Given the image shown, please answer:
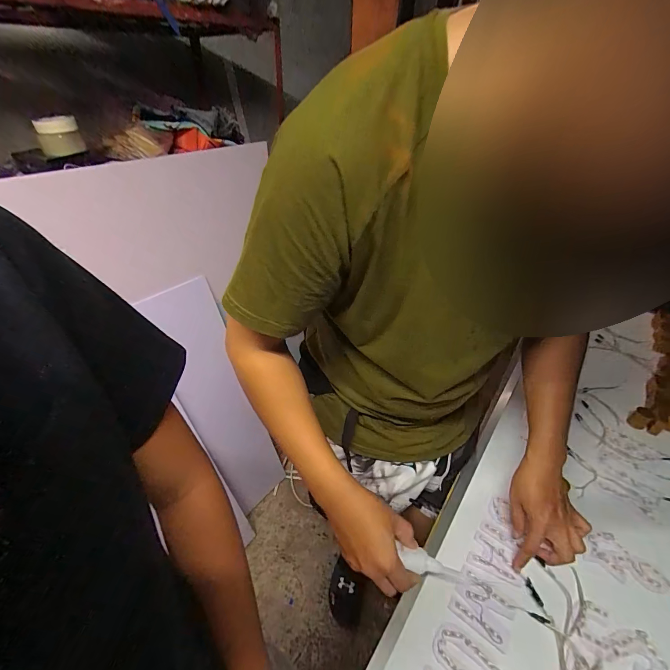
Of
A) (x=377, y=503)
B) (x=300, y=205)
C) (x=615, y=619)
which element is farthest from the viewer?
(x=615, y=619)

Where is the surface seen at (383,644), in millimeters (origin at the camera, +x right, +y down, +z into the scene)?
(66, 426, 463)

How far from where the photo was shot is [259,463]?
51.09 inches

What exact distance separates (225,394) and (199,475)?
3.074ft

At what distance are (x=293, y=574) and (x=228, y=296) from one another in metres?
1.215

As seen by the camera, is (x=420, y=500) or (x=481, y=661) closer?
(x=481, y=661)

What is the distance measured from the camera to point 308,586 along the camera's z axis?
115.7cm

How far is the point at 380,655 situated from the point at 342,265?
1.695 ft

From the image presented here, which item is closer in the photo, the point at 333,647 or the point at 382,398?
the point at 382,398

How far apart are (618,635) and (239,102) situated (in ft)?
6.932

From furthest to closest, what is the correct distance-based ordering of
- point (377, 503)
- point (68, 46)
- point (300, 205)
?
point (68, 46), point (377, 503), point (300, 205)

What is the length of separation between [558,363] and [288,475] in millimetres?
1227

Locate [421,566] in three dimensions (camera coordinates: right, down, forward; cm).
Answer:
(11.3, 30.2, 43.9)

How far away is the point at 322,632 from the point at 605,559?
2.928ft

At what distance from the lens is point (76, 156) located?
0.918 metres

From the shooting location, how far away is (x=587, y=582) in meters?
0.516

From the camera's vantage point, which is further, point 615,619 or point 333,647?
point 333,647

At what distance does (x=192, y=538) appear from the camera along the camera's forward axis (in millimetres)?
332

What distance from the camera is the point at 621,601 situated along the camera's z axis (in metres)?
0.501

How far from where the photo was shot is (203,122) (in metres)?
1.155

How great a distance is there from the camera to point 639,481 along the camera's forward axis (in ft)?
2.131

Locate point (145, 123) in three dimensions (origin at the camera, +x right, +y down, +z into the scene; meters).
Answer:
(-0.672, -0.752, 1.195)

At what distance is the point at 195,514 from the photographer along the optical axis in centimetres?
33.7
